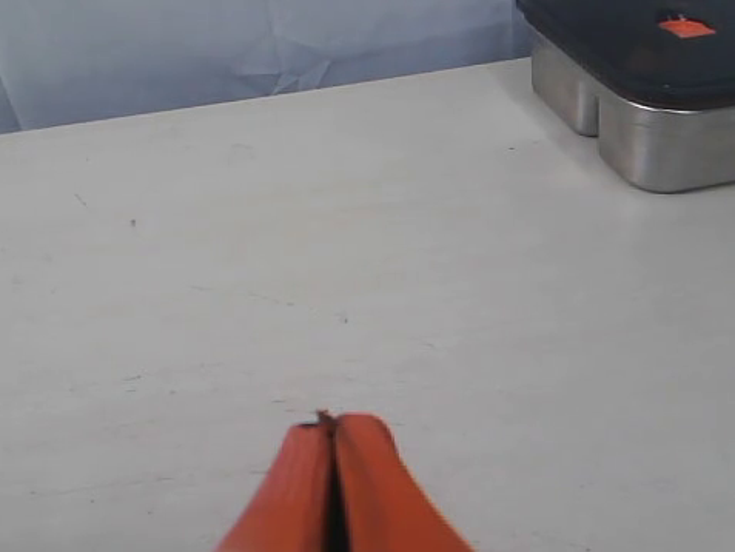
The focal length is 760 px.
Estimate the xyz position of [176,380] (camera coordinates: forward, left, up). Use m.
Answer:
(0.389, 0.099, -0.054)

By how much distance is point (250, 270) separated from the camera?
46.3 centimetres

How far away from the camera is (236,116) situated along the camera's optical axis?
0.644 meters

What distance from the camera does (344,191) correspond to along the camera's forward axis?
0.530 m

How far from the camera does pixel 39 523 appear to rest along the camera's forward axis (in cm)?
32.3

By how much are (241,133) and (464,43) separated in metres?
0.242

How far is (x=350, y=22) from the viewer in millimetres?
690

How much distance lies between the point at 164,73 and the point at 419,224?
33.2cm

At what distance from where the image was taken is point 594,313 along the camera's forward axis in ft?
1.343

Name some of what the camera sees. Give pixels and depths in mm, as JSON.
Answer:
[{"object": "metal box", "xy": [678, 76], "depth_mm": 464}]

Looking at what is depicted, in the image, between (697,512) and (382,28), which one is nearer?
(697,512)

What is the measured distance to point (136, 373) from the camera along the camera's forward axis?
0.395 m

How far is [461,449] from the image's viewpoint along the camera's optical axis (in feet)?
1.123

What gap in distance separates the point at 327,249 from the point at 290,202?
6.6 cm

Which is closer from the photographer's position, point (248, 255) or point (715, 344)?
point (715, 344)

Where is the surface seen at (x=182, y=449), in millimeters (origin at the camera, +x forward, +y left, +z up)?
(352, 86, -81)

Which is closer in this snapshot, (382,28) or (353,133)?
(353,133)
